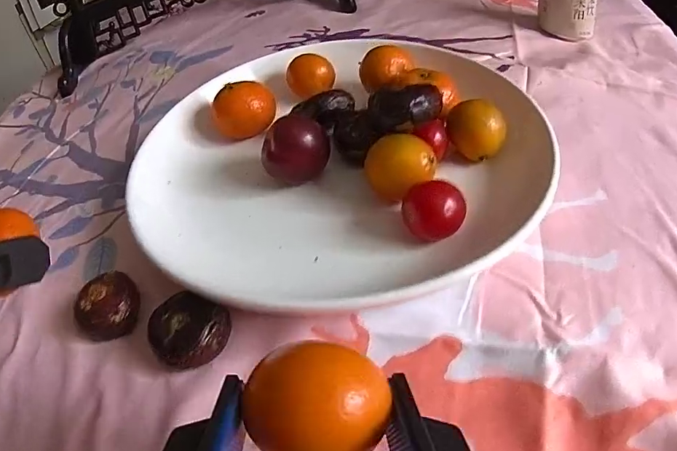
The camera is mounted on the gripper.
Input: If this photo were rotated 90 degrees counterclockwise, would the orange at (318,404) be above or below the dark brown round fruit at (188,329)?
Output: above
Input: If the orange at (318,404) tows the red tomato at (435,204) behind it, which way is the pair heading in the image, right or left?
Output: left
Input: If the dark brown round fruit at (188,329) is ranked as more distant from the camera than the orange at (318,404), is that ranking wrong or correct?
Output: correct
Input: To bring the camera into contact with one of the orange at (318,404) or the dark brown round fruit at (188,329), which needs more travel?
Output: the dark brown round fruit
